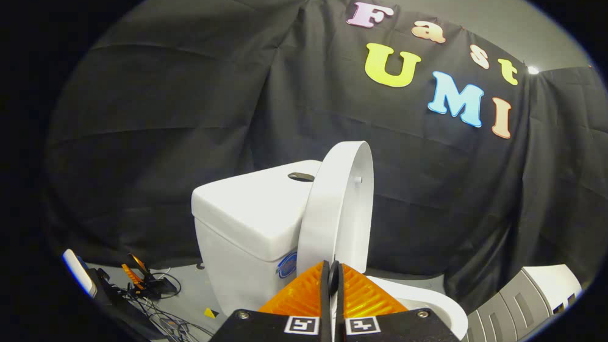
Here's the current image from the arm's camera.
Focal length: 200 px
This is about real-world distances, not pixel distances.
Prompt: Can you estimate how far pixel 358,106 is from pixel 416,219?
Response: Approximately 751 millimeters.

Prompt: What's the camera's distance to pixel 358,106?
Response: About 942 millimeters.

Prompt: Quick check: how far is pixel 386,239 from pixel 409,138?
Response: Around 639 millimeters, point to point.

